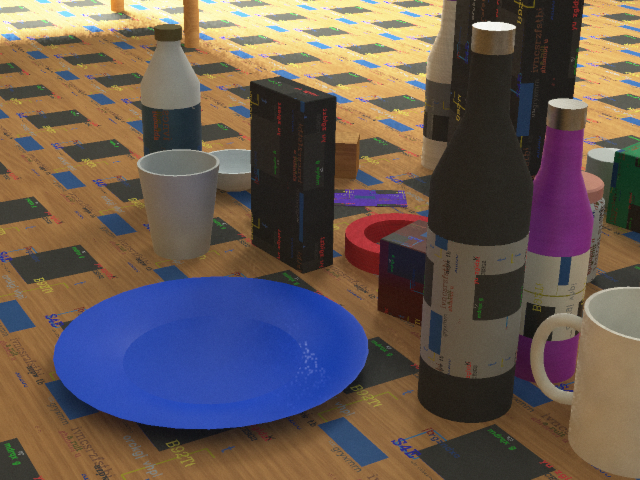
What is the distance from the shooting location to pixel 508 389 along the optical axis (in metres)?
0.836

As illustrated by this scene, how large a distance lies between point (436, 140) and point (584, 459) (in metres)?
0.638

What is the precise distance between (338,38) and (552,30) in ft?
3.541

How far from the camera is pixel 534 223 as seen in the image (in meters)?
0.841

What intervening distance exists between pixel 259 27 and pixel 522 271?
1.448 meters

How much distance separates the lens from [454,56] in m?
1.198

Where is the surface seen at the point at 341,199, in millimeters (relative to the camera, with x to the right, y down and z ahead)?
(26, -48, 1269)

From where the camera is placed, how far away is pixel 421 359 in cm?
84.5

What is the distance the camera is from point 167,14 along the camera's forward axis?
2253mm

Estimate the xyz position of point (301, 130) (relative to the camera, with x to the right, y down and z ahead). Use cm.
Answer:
(-1.8, -10.4, 102.0)

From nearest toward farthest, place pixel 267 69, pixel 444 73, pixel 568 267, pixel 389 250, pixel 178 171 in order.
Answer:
pixel 568 267
pixel 389 250
pixel 178 171
pixel 444 73
pixel 267 69

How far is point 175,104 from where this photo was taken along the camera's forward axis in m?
1.169

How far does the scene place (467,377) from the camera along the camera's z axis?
815mm

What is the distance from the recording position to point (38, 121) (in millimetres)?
1540

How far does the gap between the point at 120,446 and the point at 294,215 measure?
34.5 cm

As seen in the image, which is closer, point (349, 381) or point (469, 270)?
point (469, 270)

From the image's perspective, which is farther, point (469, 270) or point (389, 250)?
point (389, 250)

